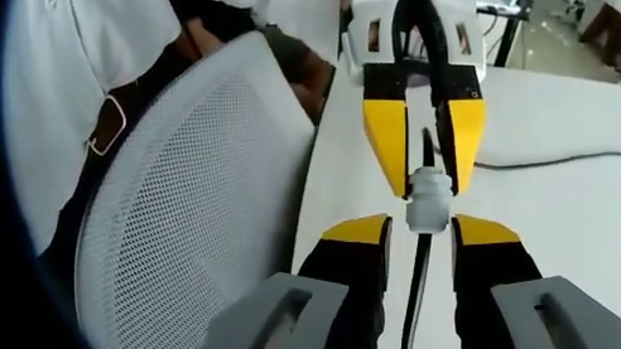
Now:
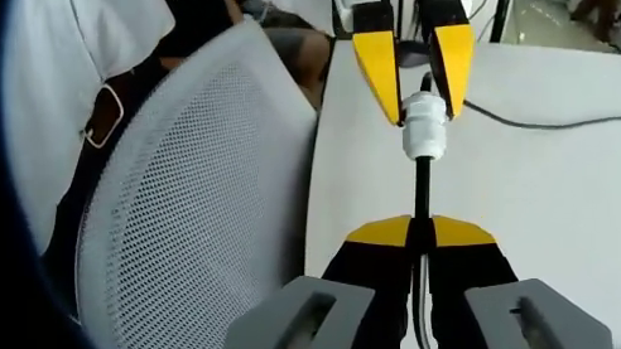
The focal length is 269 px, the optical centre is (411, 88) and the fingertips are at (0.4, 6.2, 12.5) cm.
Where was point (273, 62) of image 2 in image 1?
[274, 76]
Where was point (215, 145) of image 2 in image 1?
[212, 155]
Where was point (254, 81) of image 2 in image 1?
[254, 94]
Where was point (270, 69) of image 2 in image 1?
[271, 84]
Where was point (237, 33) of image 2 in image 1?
[241, 46]
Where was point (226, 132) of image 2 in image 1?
[224, 144]
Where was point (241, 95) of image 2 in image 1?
[241, 107]
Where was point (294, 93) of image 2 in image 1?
[294, 107]
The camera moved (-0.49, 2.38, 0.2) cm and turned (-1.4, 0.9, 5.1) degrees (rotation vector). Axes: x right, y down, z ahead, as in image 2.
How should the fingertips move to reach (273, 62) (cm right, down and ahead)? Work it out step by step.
In image 1: (274, 76)
Lens distortion: too large to triangulate
Estimated depth ≈ 29.2 cm
Right of the camera ≈ -16.6 cm
Down from the camera ≈ -3.2 cm
Offset = (right, down, depth) - fingertips = (-16.6, -3.2, 29.2) - (0.4, 6.2, 12.5) = (-17.0, -9.4, 16.7) cm
Would closing now pinch that exact spot? no
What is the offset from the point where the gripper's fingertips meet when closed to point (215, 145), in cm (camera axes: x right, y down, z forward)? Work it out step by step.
In image 1: (212, 155)
Lens distortion: too large to triangulate
Estimated depth ≈ 19.4 cm
Right of the camera ≈ -18.0 cm
Down from the camera ≈ 5.2 cm
Offset = (right, down, depth) - fingertips = (-18.0, 5.2, 19.4) - (0.4, 6.2, 12.5) = (-18.4, -1.0, 6.9) cm
Would closing now pinch that exact spot? no
